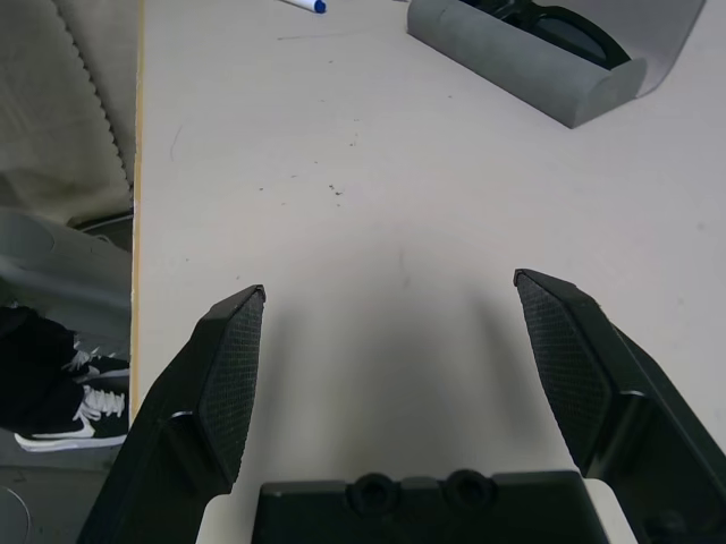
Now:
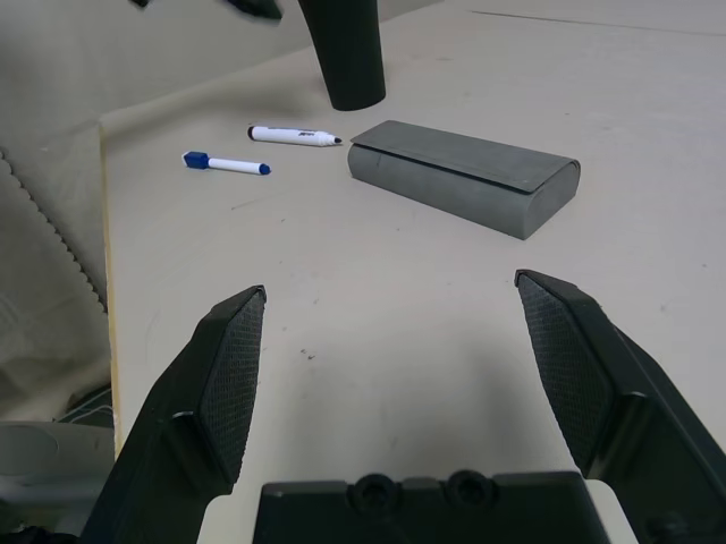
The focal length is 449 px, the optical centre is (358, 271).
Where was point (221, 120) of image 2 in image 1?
out of view
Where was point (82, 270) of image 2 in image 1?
[96, 92]
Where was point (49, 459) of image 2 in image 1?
[47, 253]
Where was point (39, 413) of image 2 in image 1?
hidden
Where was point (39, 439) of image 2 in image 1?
[39, 232]
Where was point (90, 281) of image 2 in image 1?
[103, 107]
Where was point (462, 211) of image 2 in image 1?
[515, 87]
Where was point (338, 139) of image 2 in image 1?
out of view
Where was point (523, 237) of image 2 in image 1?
[572, 125]
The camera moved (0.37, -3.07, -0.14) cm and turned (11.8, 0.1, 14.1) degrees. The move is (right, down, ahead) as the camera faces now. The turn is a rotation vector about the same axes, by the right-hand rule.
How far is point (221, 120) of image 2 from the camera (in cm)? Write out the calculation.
Same point in image 1: out of view, so can't triangulate
Depth by eye ≈ 48.0 cm
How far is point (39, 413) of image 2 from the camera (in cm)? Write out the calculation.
Same point in image 1: hidden, so can't triangulate
Depth by eye ≈ 100.2 cm
